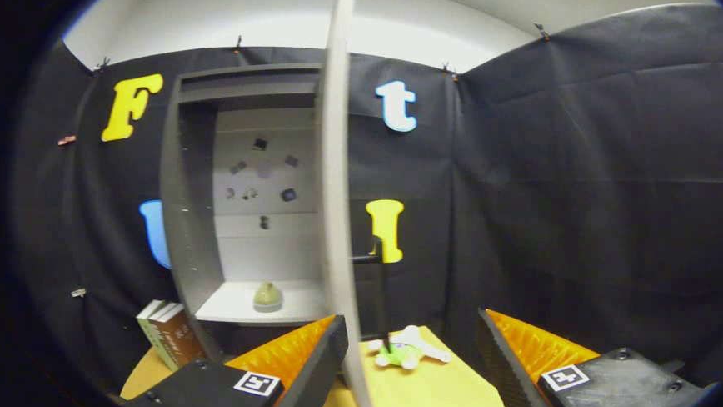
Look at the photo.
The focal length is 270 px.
Guess how far the point at column 471, row 183 is from the lens.
(A) 217.6 cm
(B) 112.6 cm
(B) 112.6 cm
Given the point at column 595, row 314 and the point at column 510, row 98, return the one farther from the camera.
(A) the point at column 595, row 314
(B) the point at column 510, row 98
(B) the point at column 510, row 98
Camera distance of the point at column 362, row 119?
(A) 35.7 cm
(B) 107.2 cm
(C) 61.8 cm
(D) 20.6 cm
(B) 107.2 cm
Which is the far one, the point at column 388, row 39 or the point at column 605, row 192?
(A) the point at column 388, row 39
(B) the point at column 605, row 192
(A) the point at column 388, row 39
How far into the scene is the point at column 217, row 252, counting from the camera?
(A) 292.6 cm
(B) 38.6 cm
(C) 149.0 cm
(D) 75.9 cm
(D) 75.9 cm
need distance the point at column 388, row 39 to the point at column 471, row 183
(A) 91.3 cm
(B) 179.3 cm
(C) 351.9 cm
(A) 91.3 cm
